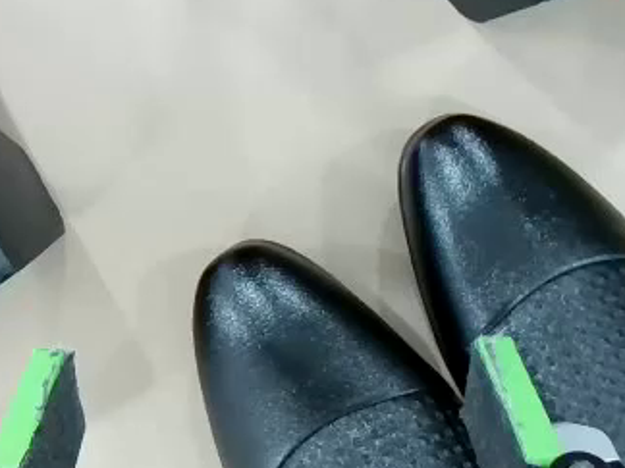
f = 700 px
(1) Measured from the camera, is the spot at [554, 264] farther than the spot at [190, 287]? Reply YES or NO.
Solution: NO.
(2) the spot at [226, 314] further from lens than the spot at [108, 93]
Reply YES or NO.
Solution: NO.
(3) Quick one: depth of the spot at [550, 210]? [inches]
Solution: 8.4 inches.
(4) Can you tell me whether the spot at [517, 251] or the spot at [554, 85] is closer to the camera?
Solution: The spot at [517, 251].
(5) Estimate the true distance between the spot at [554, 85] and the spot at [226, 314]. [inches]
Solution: 5.9 inches.
